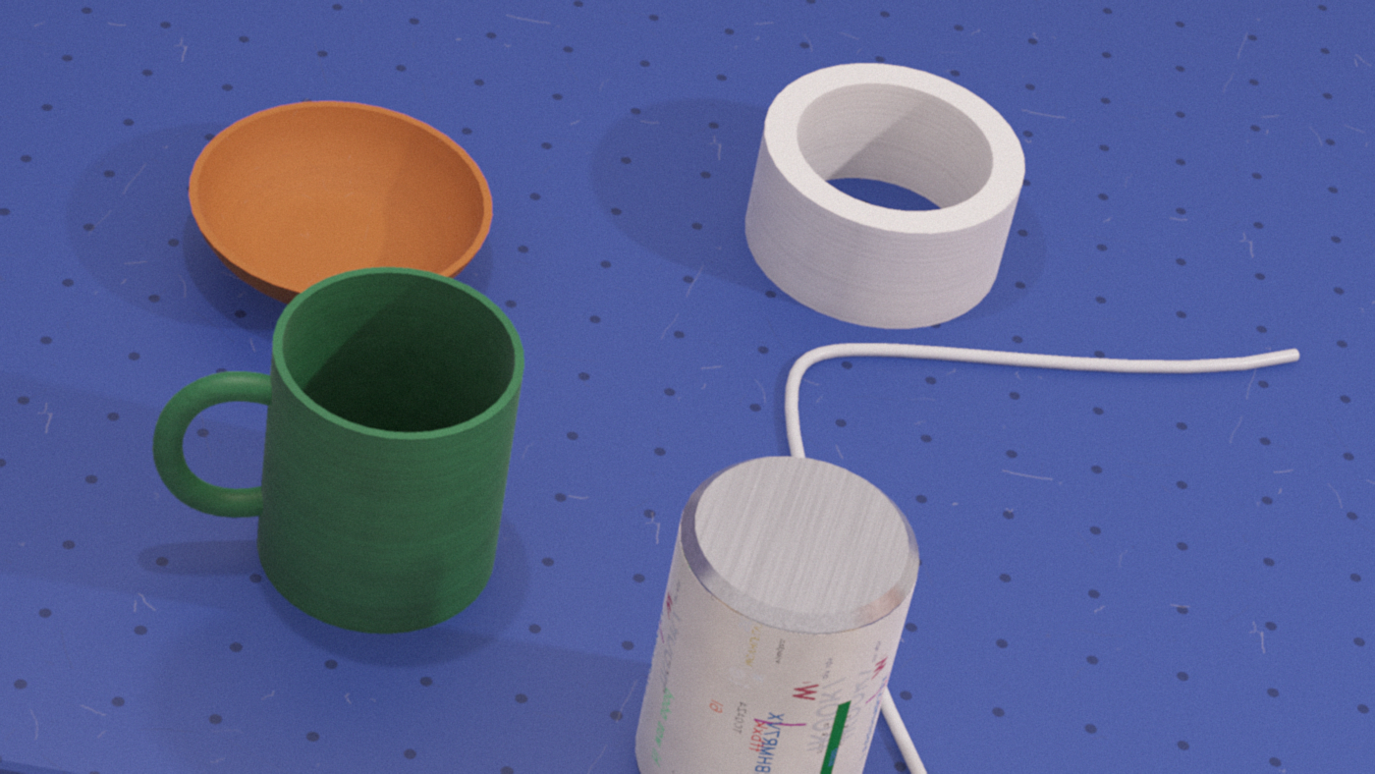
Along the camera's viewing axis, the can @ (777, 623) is 0.98m out.
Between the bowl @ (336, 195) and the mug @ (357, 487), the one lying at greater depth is the bowl.
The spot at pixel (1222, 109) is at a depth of 1.38m.
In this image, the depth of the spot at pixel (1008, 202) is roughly 1.24m.
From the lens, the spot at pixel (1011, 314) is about 1.26m away.
